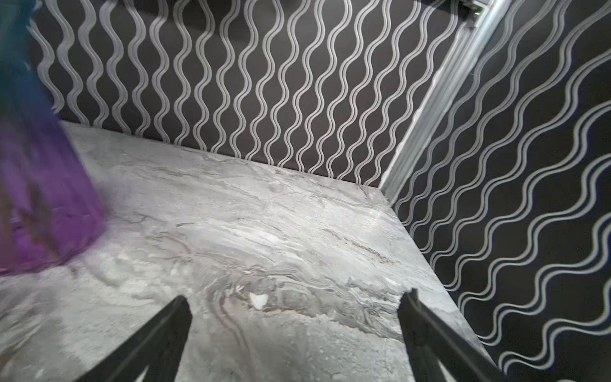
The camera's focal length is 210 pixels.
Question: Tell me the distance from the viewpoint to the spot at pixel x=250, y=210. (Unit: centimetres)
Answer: 37.0

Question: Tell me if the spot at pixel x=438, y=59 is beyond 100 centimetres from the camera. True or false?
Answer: false

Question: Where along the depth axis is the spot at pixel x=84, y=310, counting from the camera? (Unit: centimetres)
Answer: 19.8

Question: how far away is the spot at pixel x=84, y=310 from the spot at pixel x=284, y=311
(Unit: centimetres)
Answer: 19.1

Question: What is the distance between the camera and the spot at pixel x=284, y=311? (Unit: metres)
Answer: 0.248

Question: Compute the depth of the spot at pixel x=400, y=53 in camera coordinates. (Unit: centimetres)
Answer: 44.9

